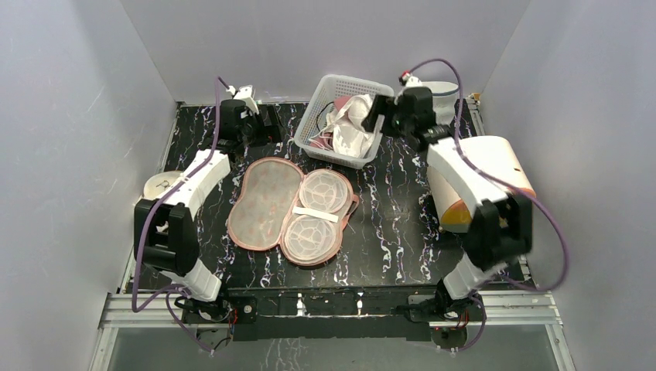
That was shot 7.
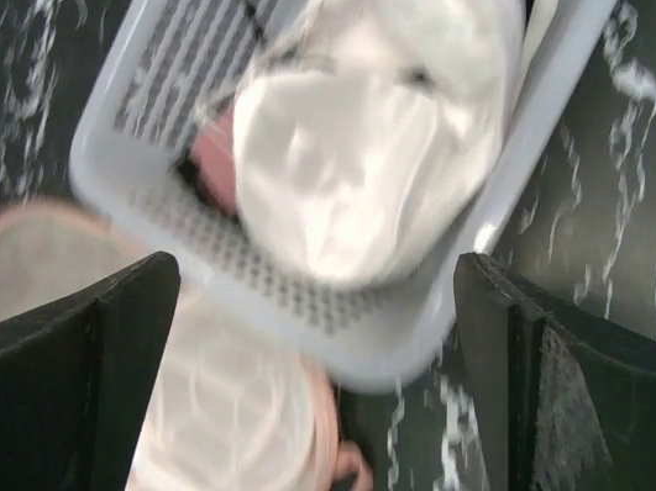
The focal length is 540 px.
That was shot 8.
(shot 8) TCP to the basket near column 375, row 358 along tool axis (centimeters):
2
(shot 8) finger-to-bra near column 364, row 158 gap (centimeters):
17
